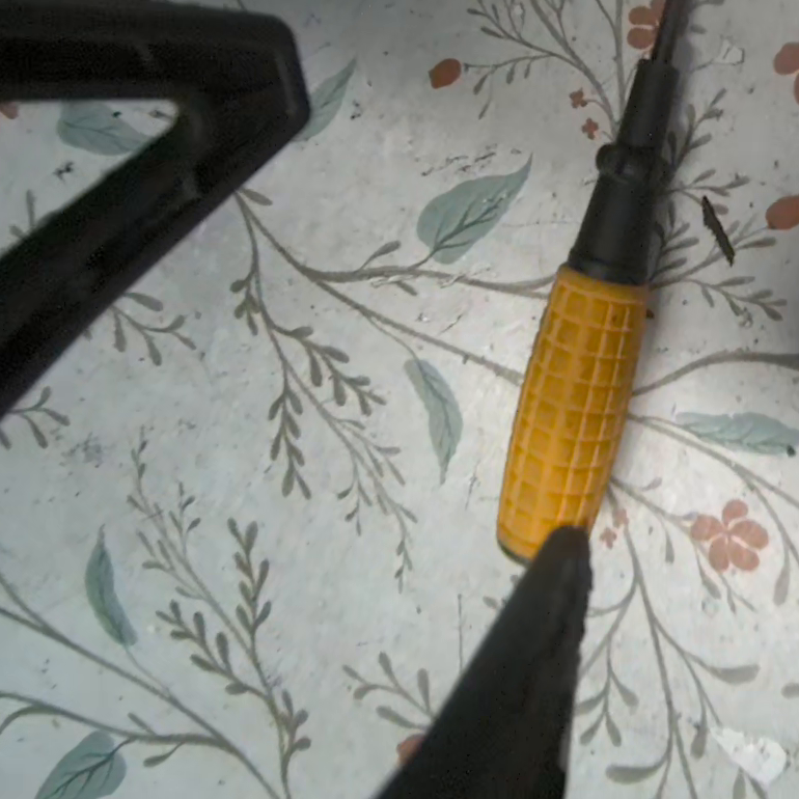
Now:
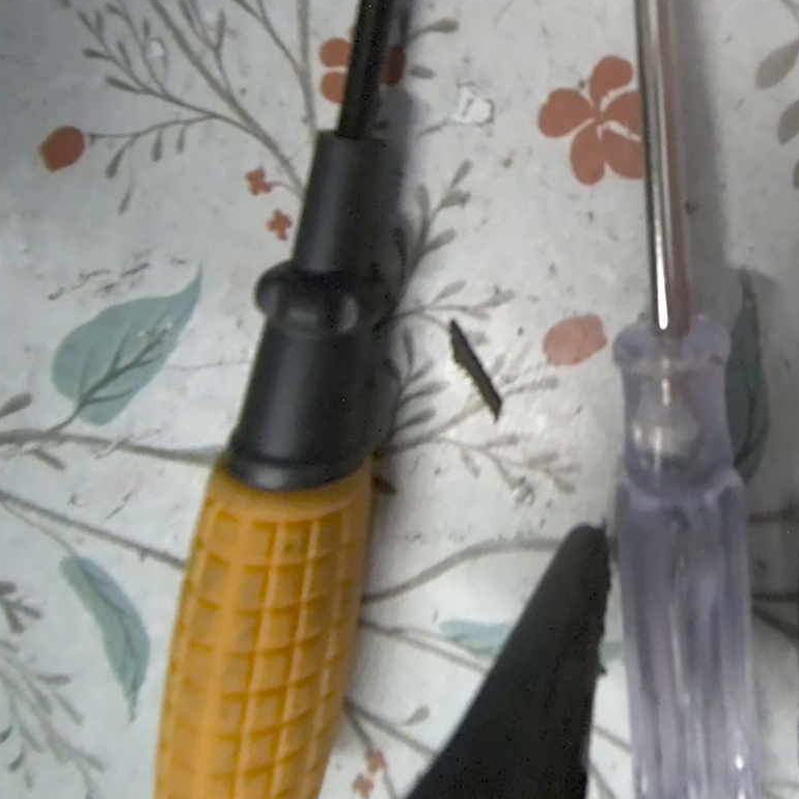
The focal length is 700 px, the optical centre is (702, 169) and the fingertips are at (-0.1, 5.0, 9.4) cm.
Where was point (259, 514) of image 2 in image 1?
[598, 295]
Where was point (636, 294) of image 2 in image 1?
out of view
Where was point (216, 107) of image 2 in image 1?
[554, 49]
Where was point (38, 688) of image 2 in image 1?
[376, 457]
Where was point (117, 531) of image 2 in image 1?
[449, 341]
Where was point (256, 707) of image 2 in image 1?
[586, 424]
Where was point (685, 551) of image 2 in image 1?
out of view
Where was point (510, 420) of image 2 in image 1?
[739, 267]
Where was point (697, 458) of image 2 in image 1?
out of view
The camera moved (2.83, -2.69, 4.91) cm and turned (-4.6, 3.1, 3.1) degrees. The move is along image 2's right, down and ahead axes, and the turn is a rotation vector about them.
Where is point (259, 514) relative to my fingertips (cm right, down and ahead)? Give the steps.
Same point in image 1: (598, 295)
Lens distortion: small
Without the rotation = (598, 295) rotated by (4.6, -3.1, -3.1) degrees = (566, 245)
Disparity in x = 566 − 259 = 307 px
Pixels from centre = 566 − 702 = -136 px
Depth = (focal length × move right − pixels from centre × move ahead) / disparity = (700 × 2.83 − (-136) × 4.91) / 307 = (1981 − (-667.76)) / 307 = 2648.76 / 307 = 8.6 cm
Right of the camera ≈ -5.5 cm
Down from the camera ≈ 4.0 cm
From the fingertips = (right, down, depth) − fingertips = (-5.5, 4.0, 8.6) − (-0.1, 5.0, 9.4) = (-5.4, -1.0, -0.8) cm
Would the fingertips close on that exact spot? no
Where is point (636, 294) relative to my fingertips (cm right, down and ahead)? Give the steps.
Same point in image 1: out of view, so can't triangulate
Depth by eye ≈ 9.8 cm
Right of the camera = (x − centre x) × depth / focal length = (636 − 702) × 9.8 / 700 = -0.9 cm
Down from the camera = (y − centre y) × depth / focal length = (294 − 169) × 9.8 / 700 = 1.8 cm
From the fingertips = (right, down, depth) − fingertips = (-0.9, 1.8, 9.8) − (-0.1, 5.0, 9.4) = (-0.8, -3.2, 0.4) cm
Would the fingertips close on that exact spot? no
